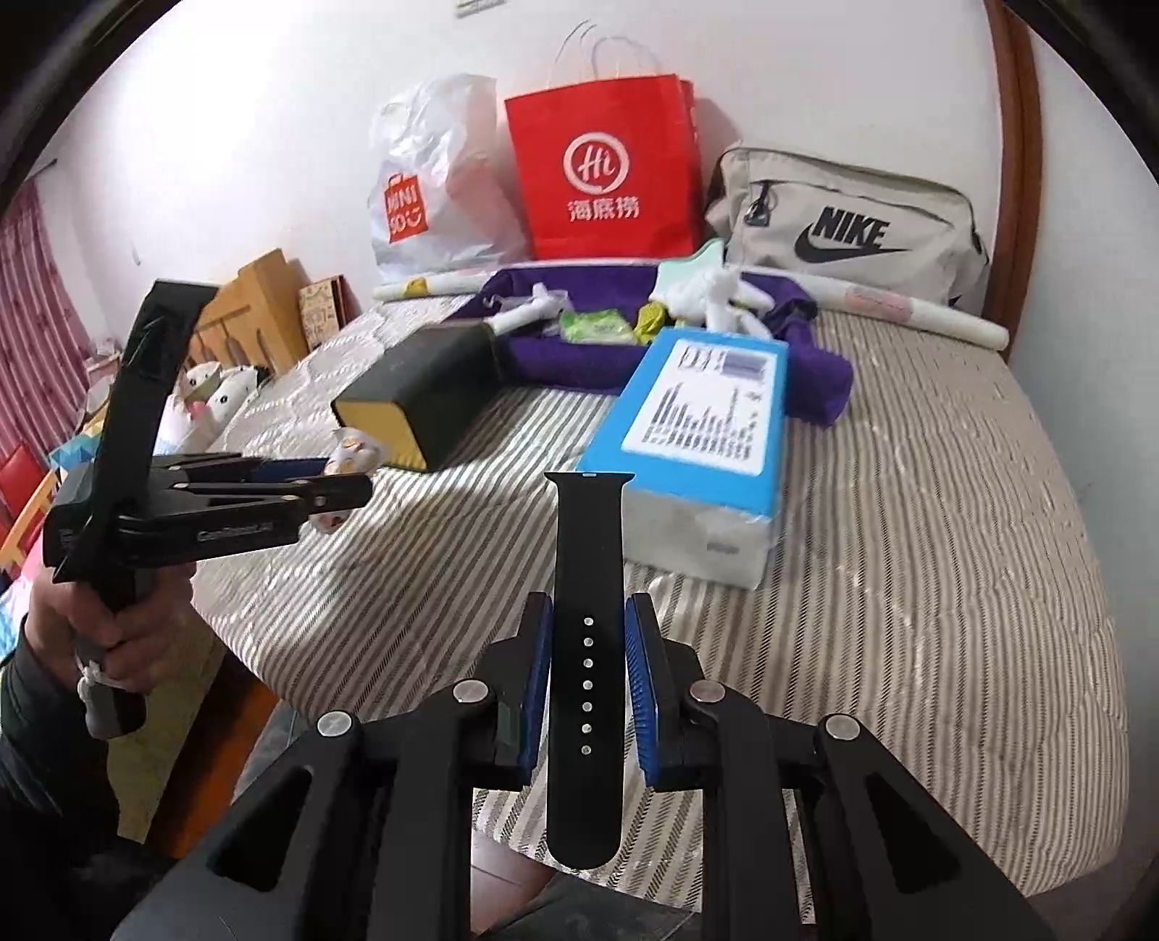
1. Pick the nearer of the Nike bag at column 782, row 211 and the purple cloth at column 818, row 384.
It's the purple cloth.
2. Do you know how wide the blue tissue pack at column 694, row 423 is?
roughly 8.9 cm
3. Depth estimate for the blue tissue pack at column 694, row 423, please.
It's 20.9 cm away.
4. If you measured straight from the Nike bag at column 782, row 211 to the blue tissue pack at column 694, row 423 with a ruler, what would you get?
Around 39.6 cm.
